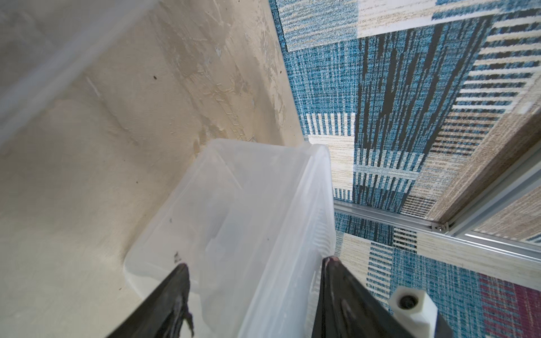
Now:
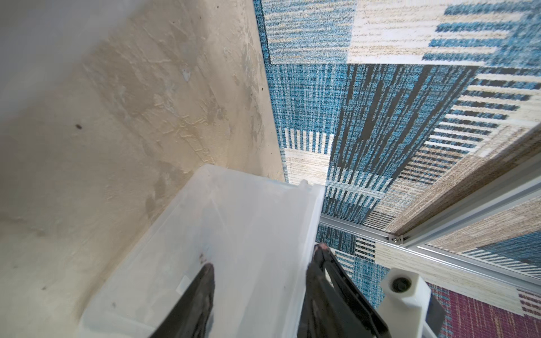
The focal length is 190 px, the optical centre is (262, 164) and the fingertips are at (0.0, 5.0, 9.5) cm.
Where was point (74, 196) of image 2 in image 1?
[152, 124]
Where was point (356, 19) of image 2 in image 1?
out of view
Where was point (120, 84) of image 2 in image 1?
[177, 53]
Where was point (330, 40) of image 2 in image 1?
[339, 19]
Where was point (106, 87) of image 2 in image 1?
[169, 54]
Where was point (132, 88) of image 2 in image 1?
[184, 57]
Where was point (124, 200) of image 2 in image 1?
[180, 138]
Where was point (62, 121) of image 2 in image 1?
[147, 72]
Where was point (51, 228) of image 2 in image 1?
[141, 141]
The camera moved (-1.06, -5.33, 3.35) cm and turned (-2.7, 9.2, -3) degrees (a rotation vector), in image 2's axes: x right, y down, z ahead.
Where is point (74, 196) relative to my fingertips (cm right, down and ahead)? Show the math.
Match in image 1: (152, 124)
Lens distortion: small
Without the rotation = (152, 124) rotated by (2.7, -9.2, 3) degrees = (108, 102)
Parallax in y = 102 − 196 = -94 px
Pixels from centre = 102 − 164 = -62 px
Depth = (focal length × move down − pixels from centre × move ahead) / parallax = (190 × (-5.33) − (-62) × 3.35) / (-94) = (-1012.7 − (-207.7)) / (-94) = -805 / (-94) = 8.6 cm
Right of the camera = (x − centre x) × depth / focal length = (74 − 262) × 8.6 / 190 = -8.5 cm
Down from the camera = (y − centre y) × depth / focal length = (196 − 164) × 8.6 / 190 = 1.4 cm
Offset = (right, down, depth) − fingertips = (-8.5, 1.4, 8.6) − (0.0, 5.0, 9.5) = (-8.5, -3.6, -0.9) cm
Between the fingers? no
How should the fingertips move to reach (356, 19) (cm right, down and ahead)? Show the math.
Match in image 1: out of view, so can't triangulate
Depth ≈ 22.1 cm
Right of the camera ≈ 11.0 cm
Down from the camera ≈ -15.9 cm
Offset = (right, down, depth) − fingertips = (11.0, -15.9, 22.1) − (0.0, 5.0, 9.5) = (11.0, -20.9, 12.6) cm
Between the fingers? no
